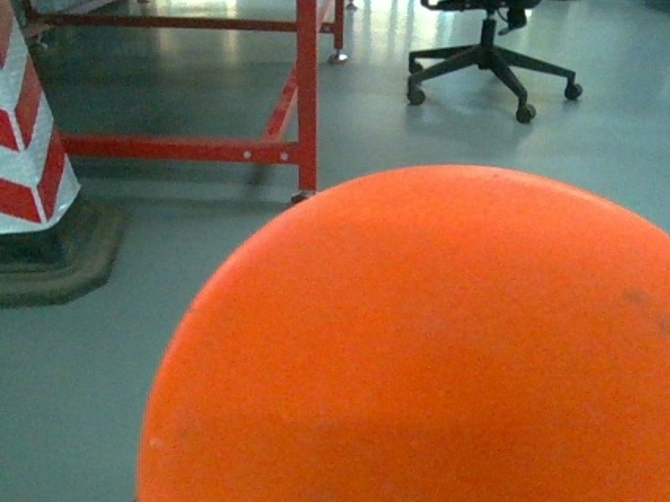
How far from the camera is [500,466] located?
6.4 cm

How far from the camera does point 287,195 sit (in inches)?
59.23

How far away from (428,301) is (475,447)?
1.7 centimetres

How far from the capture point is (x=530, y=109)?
6.526 feet

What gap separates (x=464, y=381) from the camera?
6.8 centimetres

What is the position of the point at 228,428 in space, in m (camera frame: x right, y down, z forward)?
(-0.012, 0.019, 0.069)

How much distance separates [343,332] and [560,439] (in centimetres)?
2.6

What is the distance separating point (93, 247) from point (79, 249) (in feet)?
0.084

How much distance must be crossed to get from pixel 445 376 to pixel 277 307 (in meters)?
0.021

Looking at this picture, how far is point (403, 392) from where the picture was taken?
68 mm

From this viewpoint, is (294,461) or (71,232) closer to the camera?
(294,461)

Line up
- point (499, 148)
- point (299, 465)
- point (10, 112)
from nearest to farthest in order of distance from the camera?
point (299, 465) → point (10, 112) → point (499, 148)

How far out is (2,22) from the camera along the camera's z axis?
1045mm

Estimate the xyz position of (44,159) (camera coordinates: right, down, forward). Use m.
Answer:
(-0.523, -0.165, 1.142)

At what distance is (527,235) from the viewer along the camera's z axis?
0.080 meters

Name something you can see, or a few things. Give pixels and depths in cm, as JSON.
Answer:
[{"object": "capacitor", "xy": [489, 406], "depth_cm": 6.7}]

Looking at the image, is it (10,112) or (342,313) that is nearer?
(342,313)

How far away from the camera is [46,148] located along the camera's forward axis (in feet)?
3.792
